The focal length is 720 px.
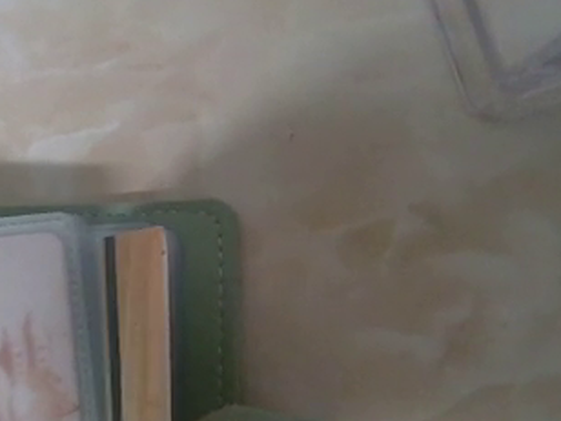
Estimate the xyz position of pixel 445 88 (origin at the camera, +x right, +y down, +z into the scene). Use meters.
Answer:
(0.027, -0.020, 0.130)

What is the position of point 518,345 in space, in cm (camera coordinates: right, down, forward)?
(3.9, 2.3, 12.6)

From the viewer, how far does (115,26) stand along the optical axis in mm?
142

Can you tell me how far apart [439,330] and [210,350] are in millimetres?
41

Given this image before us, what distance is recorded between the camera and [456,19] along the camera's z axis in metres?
0.130

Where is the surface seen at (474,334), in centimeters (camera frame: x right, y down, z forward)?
(3.3, 2.1, 12.7)

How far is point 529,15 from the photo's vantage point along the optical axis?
0.417 ft

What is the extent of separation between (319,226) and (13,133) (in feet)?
0.218

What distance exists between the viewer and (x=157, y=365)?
12.2 cm

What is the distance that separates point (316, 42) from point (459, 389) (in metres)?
0.066

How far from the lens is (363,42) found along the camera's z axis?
13.3cm

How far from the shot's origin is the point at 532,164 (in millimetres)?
127

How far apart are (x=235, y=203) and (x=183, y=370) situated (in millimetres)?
33

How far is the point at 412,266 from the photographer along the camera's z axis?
0.130 meters

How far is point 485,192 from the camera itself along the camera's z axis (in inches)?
5.03

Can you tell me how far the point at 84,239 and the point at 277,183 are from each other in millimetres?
37

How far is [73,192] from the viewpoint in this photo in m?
0.142
